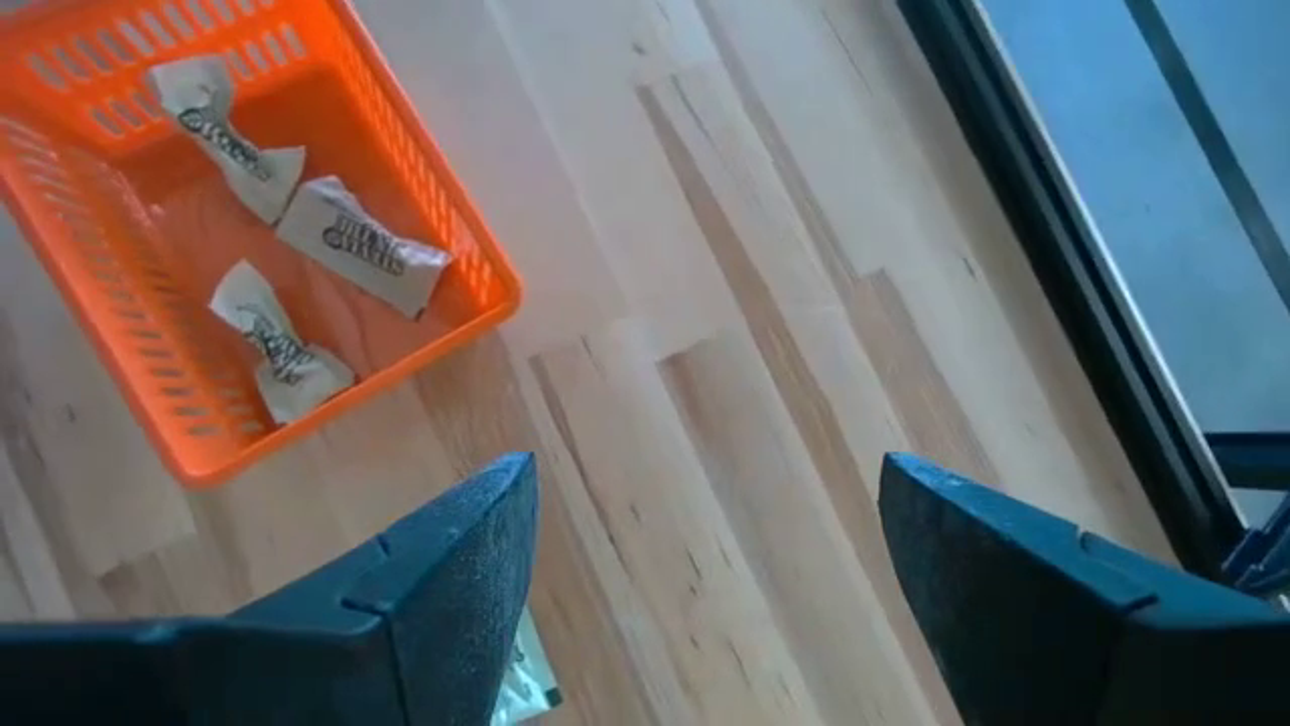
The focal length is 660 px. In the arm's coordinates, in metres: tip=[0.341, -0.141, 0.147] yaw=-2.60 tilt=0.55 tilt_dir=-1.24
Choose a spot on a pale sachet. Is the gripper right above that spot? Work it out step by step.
Pale sachet: at (190, 81)
Where the gripper would land: (631, 481)
Gap right in the picture ≈ -0.162 m
Gap up in the picture ≈ 0.137 m
Picture right, in the arm's axes = (cos(yaw), sin(yaw)) = (cos(-2.60), sin(-2.60)) = (-0.857, -0.516)
Picture up, in the arm's axes = (-sin(yaw), cos(yaw)) = (0.516, -0.857)
Move = gap right × picture right + gap up × picture up = -0.162 × (-0.857, -0.516) + 0.137 × (0.516, -0.857) = (0.210, -0.034) m
New position = tip + move = (0.341, -0.141) + (0.210, -0.034) = (0.551, -0.175) m
Distance to move = √(0.210² + (-0.034)²) = 0.213 m
Lined up (within 0.02 m)? 0.213 ≥ 0.02, so no
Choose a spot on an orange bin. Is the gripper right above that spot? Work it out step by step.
Orange bin: at (136, 222)
Where the gripper would land: (631, 481)
Gap right in the picture ≈ -0.184 m
Gap up in the picture ≈ 0.091 m
Picture right, in the arm's axes = (cos(yaw), sin(yaw)) = (cos(-2.60), sin(-2.60)) = (-0.857, -0.516)
Picture up, in the arm's axes = (-sin(yaw), cos(yaw)) = (0.516, -0.857)
Move = gap right × picture right + gap up × picture up = -0.184 × (-0.857, -0.516) + 0.091 × (0.516, -0.857) = (0.205, 0.017) m
New position = tip + move = (0.341, -0.141) + (0.205, 0.017) = (0.546, -0.124) m
Distance to move = √(0.205² + 0.017²) = 0.206 m
Lined up (within 0.02 m)? 0.206 ≥ 0.02, so no
